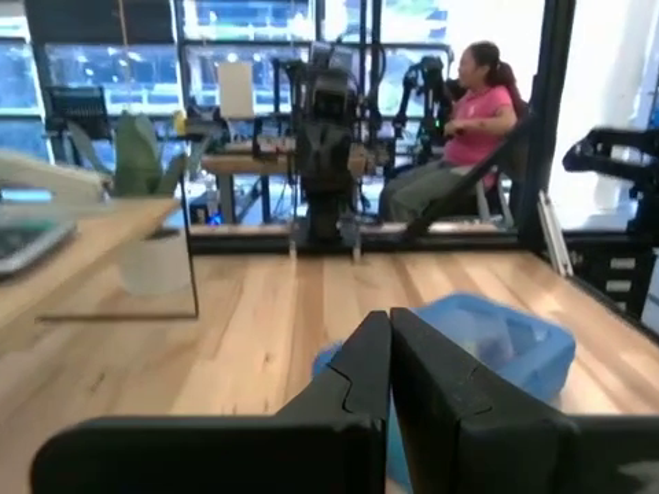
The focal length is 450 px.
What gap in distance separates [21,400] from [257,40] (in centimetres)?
421.6

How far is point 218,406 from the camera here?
387mm

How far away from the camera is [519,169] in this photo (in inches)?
29.71

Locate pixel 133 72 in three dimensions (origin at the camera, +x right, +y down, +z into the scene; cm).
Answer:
(-171.8, -154.1, 397.2)

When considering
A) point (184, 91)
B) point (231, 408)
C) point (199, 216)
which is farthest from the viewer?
point (184, 91)

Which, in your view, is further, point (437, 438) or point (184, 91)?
point (184, 91)

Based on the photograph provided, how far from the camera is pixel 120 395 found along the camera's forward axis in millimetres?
402

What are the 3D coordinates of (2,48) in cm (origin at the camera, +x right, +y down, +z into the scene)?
(-281.9, -171.0, 392.2)

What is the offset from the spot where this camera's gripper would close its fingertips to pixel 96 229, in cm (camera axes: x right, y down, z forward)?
(-20.9, -3.4, 26.9)

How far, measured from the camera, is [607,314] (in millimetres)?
543

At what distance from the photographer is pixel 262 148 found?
0.60 m

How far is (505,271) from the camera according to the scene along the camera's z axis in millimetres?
688

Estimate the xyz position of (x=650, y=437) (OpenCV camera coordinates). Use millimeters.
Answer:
(25, 15, 34)

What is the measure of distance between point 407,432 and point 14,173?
1.530ft

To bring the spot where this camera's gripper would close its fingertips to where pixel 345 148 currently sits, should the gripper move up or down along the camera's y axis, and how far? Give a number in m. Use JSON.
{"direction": "up", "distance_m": 0.144}

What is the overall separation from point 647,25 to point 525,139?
4177mm

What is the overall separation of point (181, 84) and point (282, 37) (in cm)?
100.8

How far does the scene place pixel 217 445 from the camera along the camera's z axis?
3.5cm

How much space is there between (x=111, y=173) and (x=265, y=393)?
335mm

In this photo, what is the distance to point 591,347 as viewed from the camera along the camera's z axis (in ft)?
1.54

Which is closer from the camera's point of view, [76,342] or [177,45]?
[76,342]

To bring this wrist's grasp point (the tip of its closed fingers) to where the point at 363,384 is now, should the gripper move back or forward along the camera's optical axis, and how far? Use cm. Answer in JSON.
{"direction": "back", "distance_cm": 4.2}

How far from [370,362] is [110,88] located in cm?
459.2

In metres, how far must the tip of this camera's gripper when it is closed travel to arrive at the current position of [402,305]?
0.48

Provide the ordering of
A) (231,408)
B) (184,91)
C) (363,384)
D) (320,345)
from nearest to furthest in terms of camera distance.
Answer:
1. (363,384)
2. (231,408)
3. (320,345)
4. (184,91)

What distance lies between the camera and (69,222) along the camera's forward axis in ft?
1.17

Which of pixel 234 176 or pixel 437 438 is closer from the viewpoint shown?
pixel 437 438
